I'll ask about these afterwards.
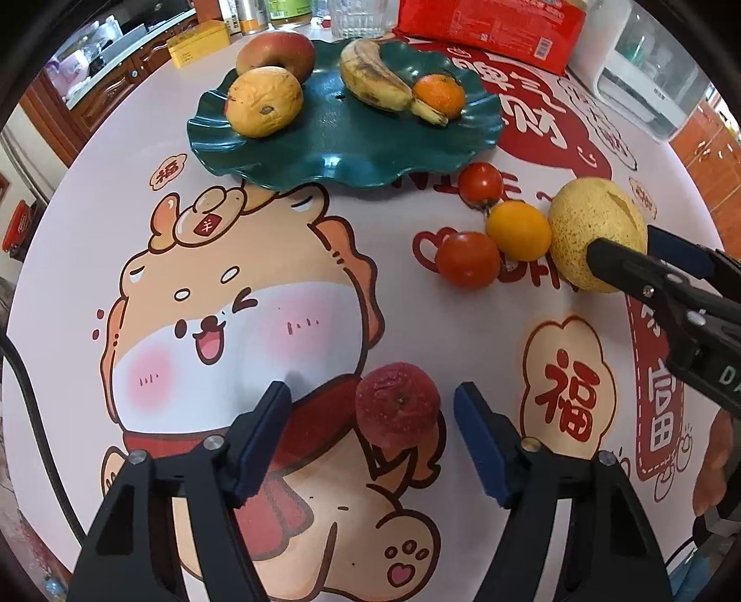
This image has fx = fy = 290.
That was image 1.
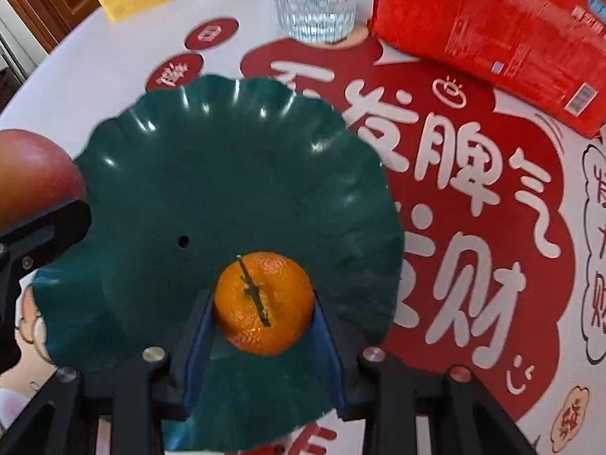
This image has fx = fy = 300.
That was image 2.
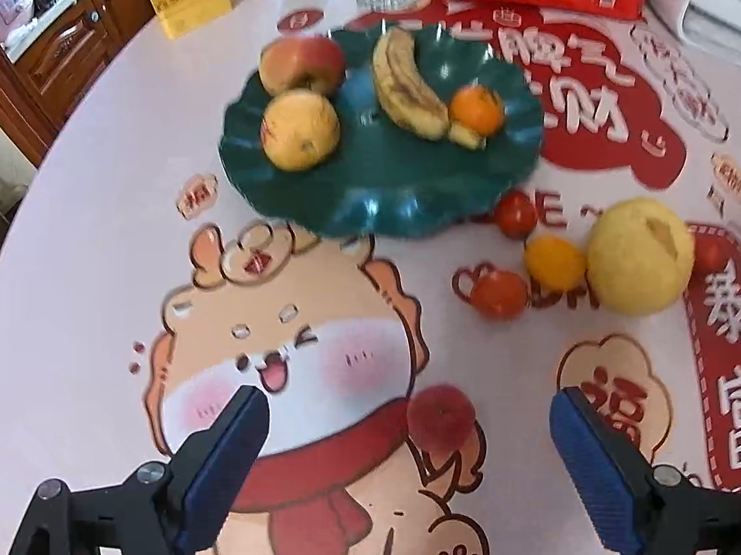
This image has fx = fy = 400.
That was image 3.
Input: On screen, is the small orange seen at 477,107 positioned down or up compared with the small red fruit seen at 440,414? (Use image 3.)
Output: up
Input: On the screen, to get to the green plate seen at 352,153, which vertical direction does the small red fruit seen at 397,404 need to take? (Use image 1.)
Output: up
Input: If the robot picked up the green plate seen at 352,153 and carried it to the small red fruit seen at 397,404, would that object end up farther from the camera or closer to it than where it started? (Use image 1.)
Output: closer
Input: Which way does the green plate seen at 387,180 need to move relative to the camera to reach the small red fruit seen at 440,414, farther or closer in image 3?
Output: closer
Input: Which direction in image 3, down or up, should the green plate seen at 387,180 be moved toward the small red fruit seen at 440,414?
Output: down
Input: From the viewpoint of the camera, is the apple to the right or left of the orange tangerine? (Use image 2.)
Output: left
